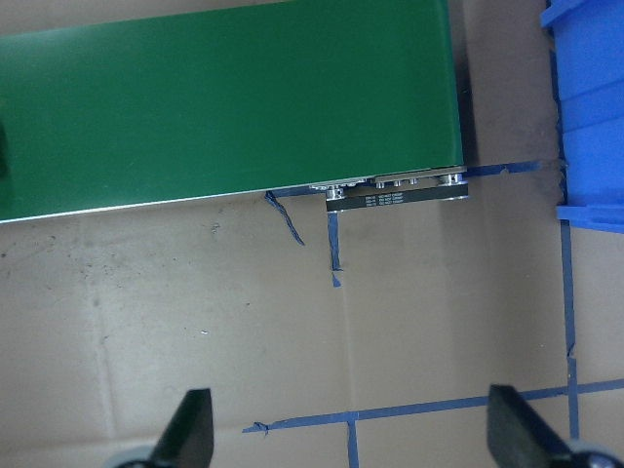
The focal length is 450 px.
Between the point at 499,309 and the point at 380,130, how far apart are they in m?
0.232

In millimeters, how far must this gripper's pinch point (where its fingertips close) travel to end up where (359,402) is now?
334

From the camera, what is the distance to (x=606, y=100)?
1.250 feet

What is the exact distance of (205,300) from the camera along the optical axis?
45.8 centimetres

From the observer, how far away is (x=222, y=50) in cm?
37.2

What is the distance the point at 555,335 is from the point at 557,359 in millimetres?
25

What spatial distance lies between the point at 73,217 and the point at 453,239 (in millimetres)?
380

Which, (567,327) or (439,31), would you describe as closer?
(439,31)

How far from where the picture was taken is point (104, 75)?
371 mm

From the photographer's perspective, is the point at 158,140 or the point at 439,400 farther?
the point at 439,400

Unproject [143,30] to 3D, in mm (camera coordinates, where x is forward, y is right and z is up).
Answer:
(369, -139, 166)

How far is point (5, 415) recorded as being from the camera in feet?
1.510

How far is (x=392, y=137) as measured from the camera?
37.9 centimetres

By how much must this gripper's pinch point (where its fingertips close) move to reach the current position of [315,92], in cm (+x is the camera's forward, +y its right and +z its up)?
(21.6, -1.1, 17.5)

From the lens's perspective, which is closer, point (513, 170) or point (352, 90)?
point (352, 90)

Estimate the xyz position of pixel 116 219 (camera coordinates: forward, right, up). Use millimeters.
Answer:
(449, -195, 14)

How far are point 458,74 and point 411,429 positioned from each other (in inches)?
14.40

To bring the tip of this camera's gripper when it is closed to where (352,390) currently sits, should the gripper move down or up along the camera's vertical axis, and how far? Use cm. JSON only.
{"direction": "down", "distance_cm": 10.4}

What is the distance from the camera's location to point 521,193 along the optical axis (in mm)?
459

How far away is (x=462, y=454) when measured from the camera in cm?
47.9

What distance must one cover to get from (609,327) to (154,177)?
475 millimetres

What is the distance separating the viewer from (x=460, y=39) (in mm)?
445

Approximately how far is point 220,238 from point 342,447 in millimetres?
252

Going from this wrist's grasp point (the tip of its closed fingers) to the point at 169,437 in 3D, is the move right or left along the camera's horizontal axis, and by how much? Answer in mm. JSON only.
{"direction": "left", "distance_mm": 49}

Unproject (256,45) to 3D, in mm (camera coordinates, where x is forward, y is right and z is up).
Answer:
(372, -47, 155)
